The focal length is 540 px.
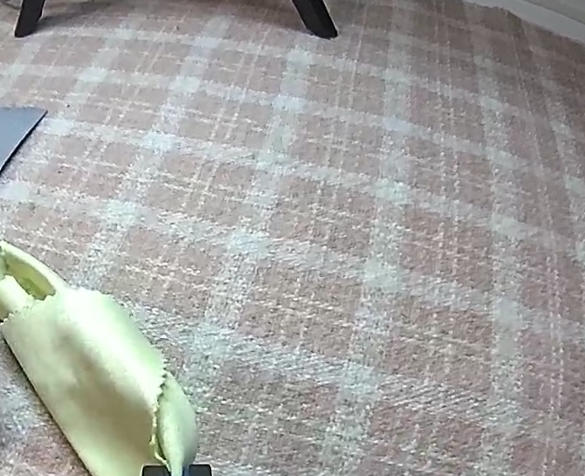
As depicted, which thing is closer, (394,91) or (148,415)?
(148,415)

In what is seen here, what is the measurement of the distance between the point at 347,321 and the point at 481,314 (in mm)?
49

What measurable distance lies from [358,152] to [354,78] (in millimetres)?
54

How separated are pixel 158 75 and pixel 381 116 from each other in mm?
105

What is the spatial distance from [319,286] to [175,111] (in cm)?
10.5

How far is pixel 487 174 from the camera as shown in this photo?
221mm

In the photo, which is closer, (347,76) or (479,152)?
(479,152)

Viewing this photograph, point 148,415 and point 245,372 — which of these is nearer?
point 148,415

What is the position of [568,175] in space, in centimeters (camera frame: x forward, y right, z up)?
(22.9, 13.0, 3.4)

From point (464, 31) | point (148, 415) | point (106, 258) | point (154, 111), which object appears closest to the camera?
point (148, 415)

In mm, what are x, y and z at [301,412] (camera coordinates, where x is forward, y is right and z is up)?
(151, 4, -50)

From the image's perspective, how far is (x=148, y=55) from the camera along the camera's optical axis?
0.839ft

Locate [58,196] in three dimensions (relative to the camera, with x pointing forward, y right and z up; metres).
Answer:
(0.195, -0.089, 0.018)

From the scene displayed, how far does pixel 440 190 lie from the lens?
211mm

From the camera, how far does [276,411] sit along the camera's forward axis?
0.493 feet

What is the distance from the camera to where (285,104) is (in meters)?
0.235

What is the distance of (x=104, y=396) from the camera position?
0.130 meters

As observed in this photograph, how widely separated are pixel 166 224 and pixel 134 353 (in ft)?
0.213

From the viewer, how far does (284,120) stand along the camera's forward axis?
0.748 ft

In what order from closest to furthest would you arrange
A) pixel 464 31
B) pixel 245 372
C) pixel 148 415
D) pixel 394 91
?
pixel 148 415
pixel 245 372
pixel 394 91
pixel 464 31

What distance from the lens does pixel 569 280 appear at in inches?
7.54

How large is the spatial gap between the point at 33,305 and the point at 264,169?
0.334ft

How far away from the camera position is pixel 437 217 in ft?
0.663
